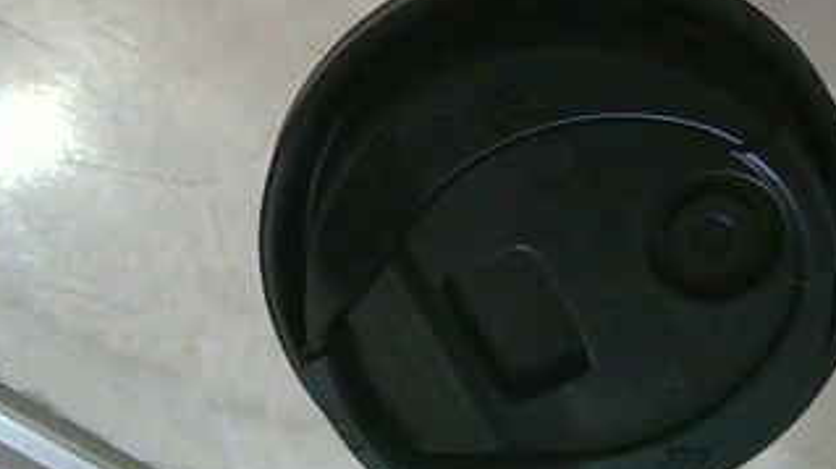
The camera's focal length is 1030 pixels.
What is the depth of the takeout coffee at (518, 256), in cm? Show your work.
Physical size ≈ 8.3 cm
Opposite edges: (295, 368), (832, 100)
Size in the image = sqrt((832 - 295)^2 + (368 - 100)^2) = 600 px
Depth = focal length * physical size / size in the image = 1030 * 8.3 / 600 = 14.2 cm
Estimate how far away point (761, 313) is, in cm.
13.8
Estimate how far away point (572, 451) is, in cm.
14.7
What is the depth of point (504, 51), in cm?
12.9
